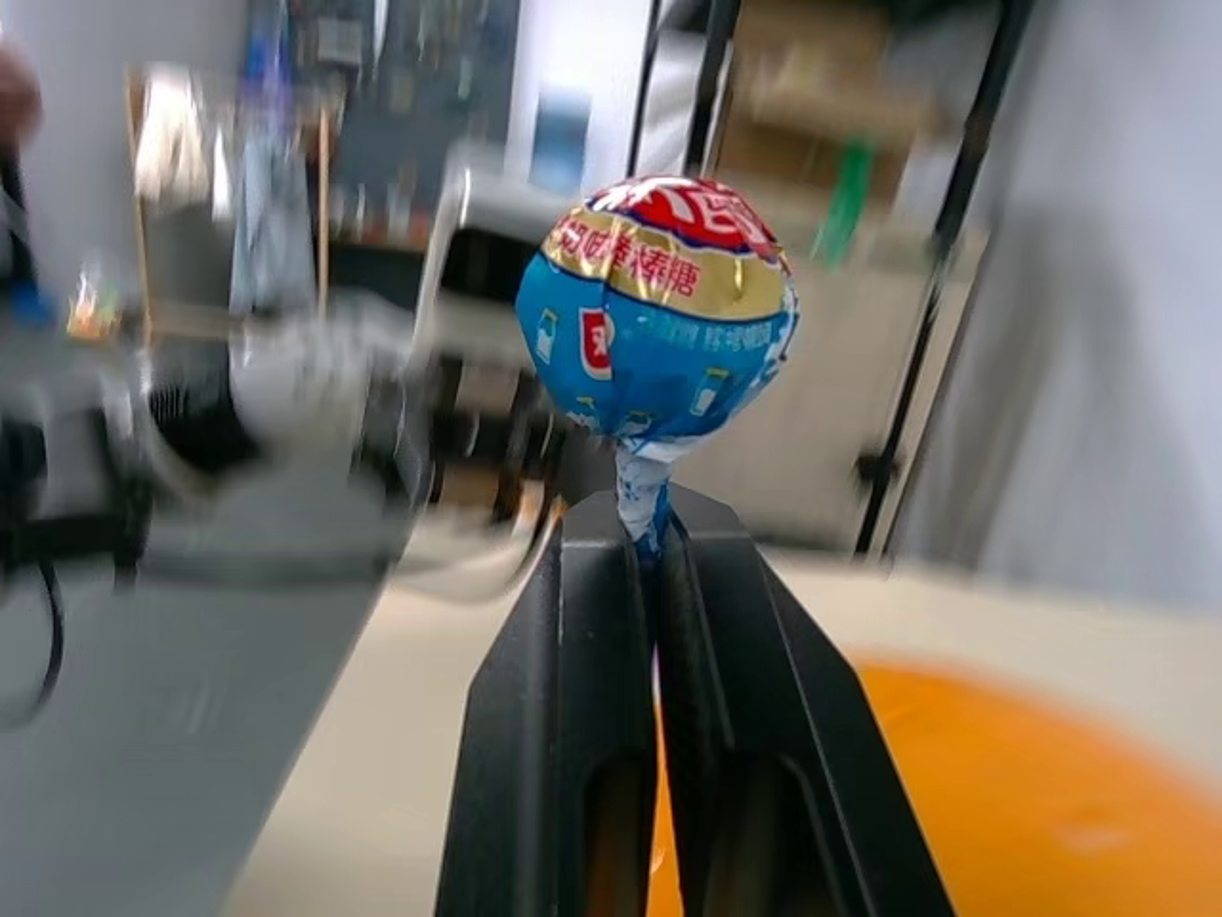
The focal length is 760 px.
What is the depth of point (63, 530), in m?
0.30
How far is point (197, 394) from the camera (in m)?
0.32
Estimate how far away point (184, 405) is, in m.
0.32
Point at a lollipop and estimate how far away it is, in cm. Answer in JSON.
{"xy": [659, 312], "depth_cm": 7.8}
